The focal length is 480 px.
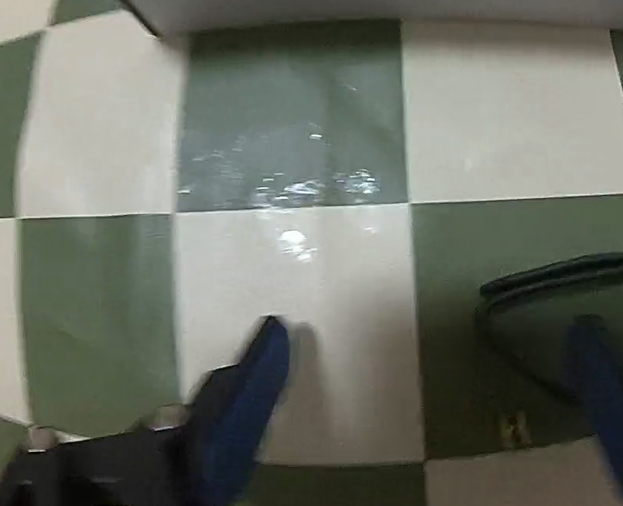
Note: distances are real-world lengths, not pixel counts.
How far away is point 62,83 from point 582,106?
19.3 cm

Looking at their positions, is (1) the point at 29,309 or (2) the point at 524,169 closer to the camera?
(2) the point at 524,169

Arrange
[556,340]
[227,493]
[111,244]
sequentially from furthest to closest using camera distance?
[111,244] → [556,340] → [227,493]

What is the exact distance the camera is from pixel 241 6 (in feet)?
0.449

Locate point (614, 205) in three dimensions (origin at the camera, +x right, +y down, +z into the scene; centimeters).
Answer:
(9.5, -1.3, 12.7)

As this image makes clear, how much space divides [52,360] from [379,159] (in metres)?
0.140

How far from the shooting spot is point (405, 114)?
0.140m

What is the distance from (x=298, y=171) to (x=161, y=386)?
8.4cm

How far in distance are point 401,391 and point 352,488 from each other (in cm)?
3.7

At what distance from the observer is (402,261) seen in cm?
13.8

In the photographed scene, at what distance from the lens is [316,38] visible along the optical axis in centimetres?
14.6

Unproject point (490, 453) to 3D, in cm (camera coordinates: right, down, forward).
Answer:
(5.2, 6.4, 13.1)

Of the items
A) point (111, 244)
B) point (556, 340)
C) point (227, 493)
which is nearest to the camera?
point (227, 493)

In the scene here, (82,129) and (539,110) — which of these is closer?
(539,110)

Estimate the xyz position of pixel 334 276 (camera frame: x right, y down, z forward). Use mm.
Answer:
(7, 7, 141)

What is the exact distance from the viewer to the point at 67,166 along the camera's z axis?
16.0cm

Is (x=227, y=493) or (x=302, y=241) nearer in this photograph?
(x=227, y=493)

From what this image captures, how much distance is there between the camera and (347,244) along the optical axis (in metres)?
0.141

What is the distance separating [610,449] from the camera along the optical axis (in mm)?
77

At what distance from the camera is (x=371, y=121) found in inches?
5.57

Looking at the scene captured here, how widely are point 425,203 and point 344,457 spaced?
0.083 metres

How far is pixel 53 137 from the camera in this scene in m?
0.162
